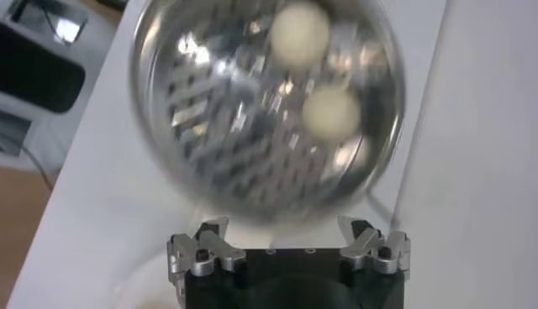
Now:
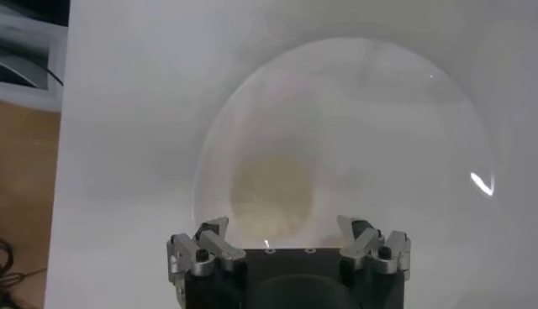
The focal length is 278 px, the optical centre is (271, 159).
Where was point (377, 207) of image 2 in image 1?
out of view
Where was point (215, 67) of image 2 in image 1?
[133, 239]
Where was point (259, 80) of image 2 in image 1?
[155, 257]
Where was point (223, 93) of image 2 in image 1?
[134, 256]
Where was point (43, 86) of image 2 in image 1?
[14, 154]
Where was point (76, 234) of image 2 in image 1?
out of view
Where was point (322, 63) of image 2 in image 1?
hidden
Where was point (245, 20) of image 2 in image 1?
[158, 213]
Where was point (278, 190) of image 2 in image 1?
out of view
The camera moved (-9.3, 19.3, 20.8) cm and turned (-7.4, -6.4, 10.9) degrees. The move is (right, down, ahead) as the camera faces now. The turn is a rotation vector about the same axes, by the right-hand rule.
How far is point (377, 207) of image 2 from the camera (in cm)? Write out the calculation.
Same point in image 1: out of view, so can't triangulate
Estimated depth ~ 29.3 cm
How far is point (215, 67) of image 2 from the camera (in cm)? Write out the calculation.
Same point in image 1: (133, 239)
Lens distortion: small
Without the rotation = (133, 239) rotated by (7.4, 6.4, -10.9) degrees = (186, 219)
Shift in y = 219 - 67 = 152 px
Pixels from centre = 219 - 159 = 60 px
Depth = (focal length * move down - pixels from centre * move ahead) / shift = (278 * 19.3 - 60 * 20.8) / 152 = (5365.4 - 1248) / 152 = 4117.4 / 152 = 27.1 cm
